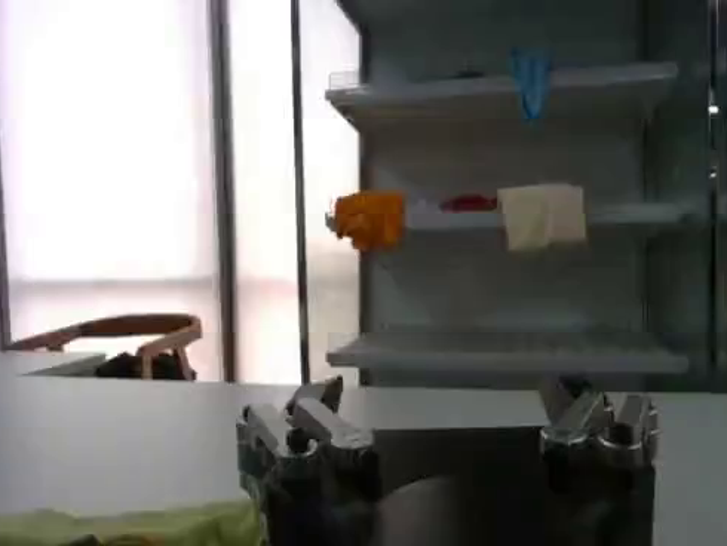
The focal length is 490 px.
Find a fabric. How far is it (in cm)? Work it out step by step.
Pixel: (542, 209)
Opposite edges: (502, 221), (584, 212)
Span in the image = sqrt((584 - 502)^2 + (221 - 212)^2) = 82 px
Actual span ≈ 19.5 cm
Depth = focal length * actual span / span in the image = 490 * 19.5 / 82 = 116.5 cm
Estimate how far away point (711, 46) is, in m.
1.010
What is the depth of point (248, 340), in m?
2.057
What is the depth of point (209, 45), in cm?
199.8
